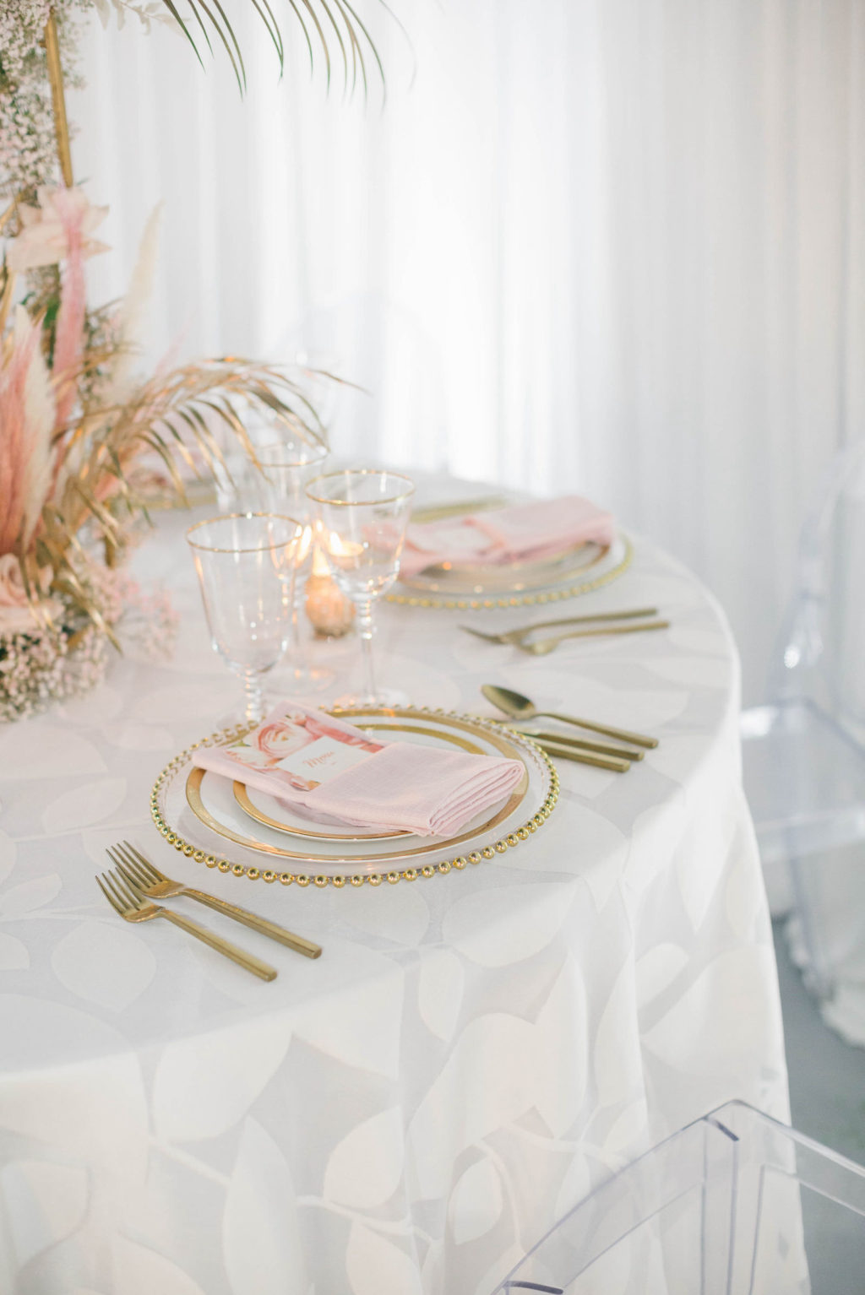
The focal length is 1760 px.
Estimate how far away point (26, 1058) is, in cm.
121.8
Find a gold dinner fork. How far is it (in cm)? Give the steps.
Location: (221, 906)
Edges: (105, 851), (320, 955)
Apparent size = √((320 − 105)² + (955 − 851)²) = 239 px
Physical size ≈ 18.6 cm
Distance = focal length × physical size ÷ apparent size = 1760 × 18.6 ÷ 239 = 137.0 cm
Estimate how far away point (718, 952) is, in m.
1.62
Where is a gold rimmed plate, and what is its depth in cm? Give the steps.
Location: (354, 858)
Edges: (163, 831), (556, 788)
Apparent size = √((556 − 163)² + (831 − 788)²) = 395 px
Physical size ≈ 32.1 cm
Distance = focal length × physical size ÷ apparent size = 1760 × 32.1 ÷ 395 = 143.0 cm
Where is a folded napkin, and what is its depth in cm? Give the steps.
Location: (362, 775)
Edges: (199, 749), (503, 795)
Apparent size = √((503 − 199)² + (795 − 749)²) = 307 px
Physical size ≈ 25.3 cm
Distance = focal length × physical size ÷ apparent size = 1760 × 25.3 ÷ 307 = 145.0 cm
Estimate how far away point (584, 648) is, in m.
1.83
